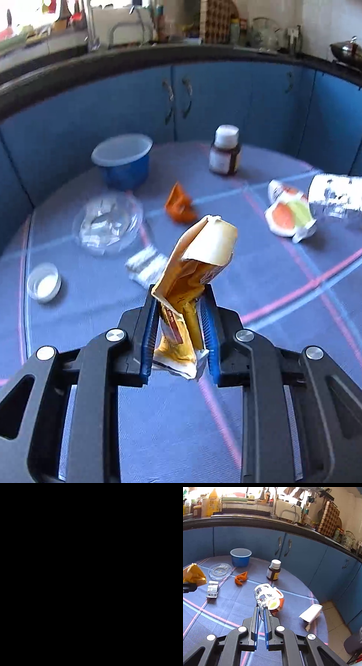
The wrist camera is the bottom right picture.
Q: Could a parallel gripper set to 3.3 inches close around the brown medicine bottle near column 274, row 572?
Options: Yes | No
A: Yes
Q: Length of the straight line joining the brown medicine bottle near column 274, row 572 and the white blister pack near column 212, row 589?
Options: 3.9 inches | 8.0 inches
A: 8.0 inches
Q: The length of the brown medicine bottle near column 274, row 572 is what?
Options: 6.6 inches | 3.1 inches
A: 3.1 inches
